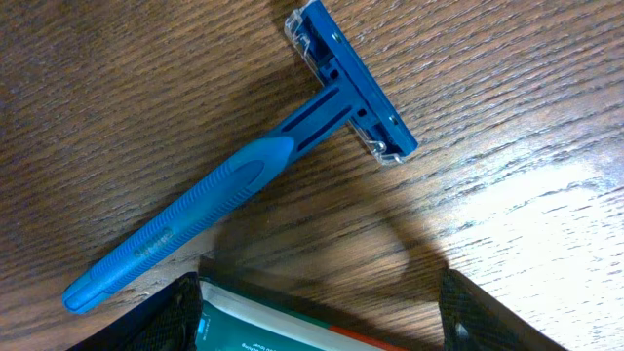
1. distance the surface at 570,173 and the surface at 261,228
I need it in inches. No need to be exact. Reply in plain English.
3 inches
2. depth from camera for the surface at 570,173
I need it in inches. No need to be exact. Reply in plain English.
It's roughly 3 inches from the lens.
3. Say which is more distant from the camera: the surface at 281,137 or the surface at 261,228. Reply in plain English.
The surface at 261,228 is further away.
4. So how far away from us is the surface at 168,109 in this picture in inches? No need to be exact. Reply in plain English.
Roughly 3 inches.
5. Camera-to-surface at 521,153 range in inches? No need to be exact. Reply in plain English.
3 inches from the camera.
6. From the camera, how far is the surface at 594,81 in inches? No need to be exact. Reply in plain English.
It's roughly 3 inches from the lens.
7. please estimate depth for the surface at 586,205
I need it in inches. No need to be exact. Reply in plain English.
3 inches or so.
